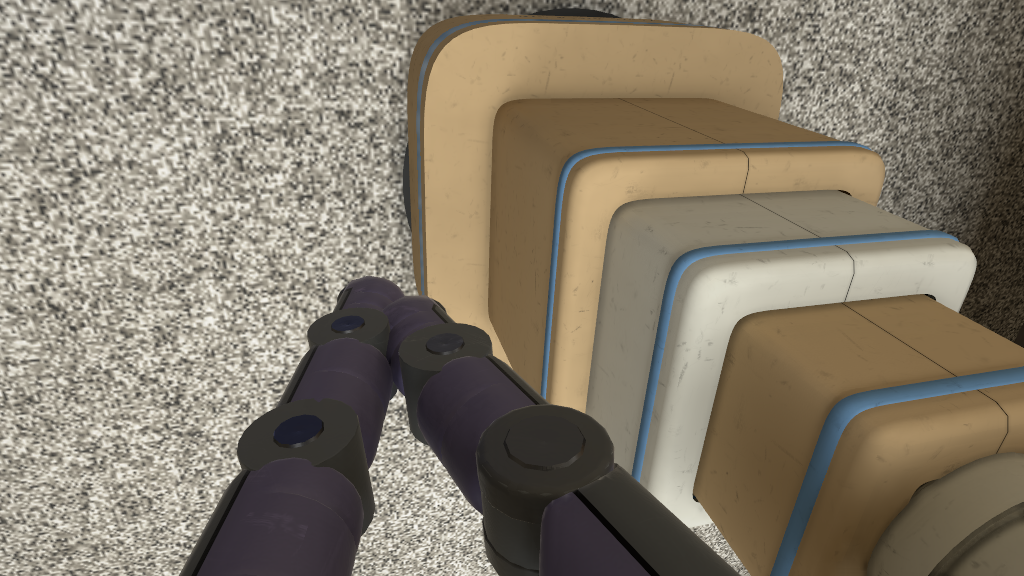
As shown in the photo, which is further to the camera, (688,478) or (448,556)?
(448,556)

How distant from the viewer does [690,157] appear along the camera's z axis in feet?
1.715

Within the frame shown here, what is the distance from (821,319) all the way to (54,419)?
113.0cm

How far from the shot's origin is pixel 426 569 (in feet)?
4.508

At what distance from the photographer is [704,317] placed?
16.30 inches

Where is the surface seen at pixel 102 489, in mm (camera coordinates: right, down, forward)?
(-724, 356, 1060)

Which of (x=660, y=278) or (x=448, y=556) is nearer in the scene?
(x=660, y=278)

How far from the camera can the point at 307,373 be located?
0.346 feet

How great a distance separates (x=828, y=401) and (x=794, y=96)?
2.905ft

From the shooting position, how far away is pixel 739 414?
427mm

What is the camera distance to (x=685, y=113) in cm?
69.7

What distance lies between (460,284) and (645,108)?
13.15 inches

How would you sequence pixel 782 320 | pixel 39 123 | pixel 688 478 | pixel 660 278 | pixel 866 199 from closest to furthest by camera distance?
pixel 782 320, pixel 660 278, pixel 688 478, pixel 866 199, pixel 39 123

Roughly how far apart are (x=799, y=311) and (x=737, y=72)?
48.9 cm

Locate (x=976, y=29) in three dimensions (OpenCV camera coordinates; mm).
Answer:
(855, -476, 1104)

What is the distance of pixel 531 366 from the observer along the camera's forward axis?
667 millimetres

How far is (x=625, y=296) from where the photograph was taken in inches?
19.91

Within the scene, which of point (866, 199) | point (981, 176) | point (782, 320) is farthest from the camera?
point (981, 176)

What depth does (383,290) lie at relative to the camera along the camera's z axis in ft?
0.451

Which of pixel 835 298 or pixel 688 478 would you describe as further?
pixel 688 478

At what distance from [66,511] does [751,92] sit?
4.331ft

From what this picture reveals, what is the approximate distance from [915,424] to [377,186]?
2.592 feet

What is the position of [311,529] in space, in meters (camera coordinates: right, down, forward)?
(-0.025, 0.030, 0.075)
